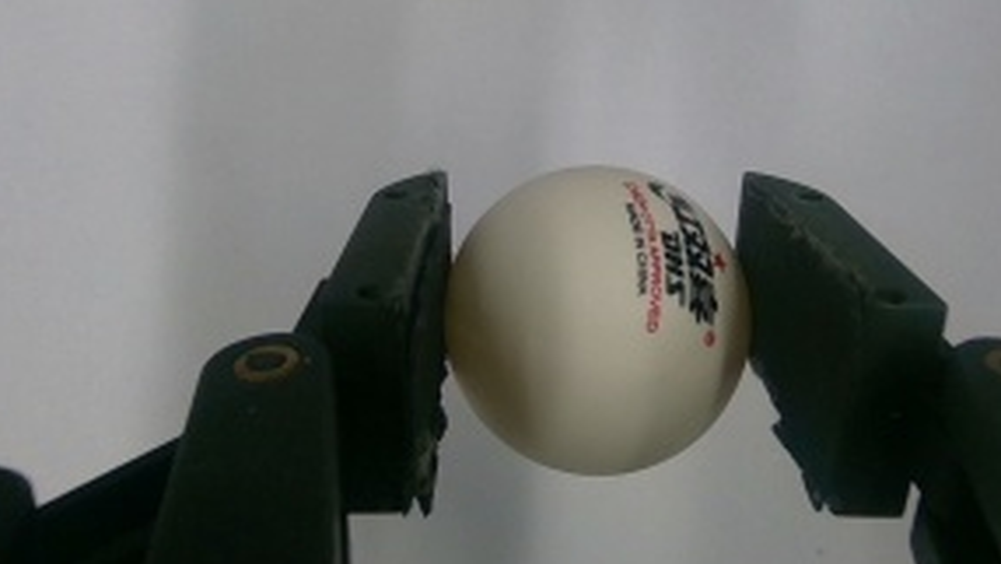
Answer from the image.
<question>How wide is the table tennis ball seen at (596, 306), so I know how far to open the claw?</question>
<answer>33 mm</answer>
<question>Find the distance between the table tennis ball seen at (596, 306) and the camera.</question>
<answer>75 mm</answer>
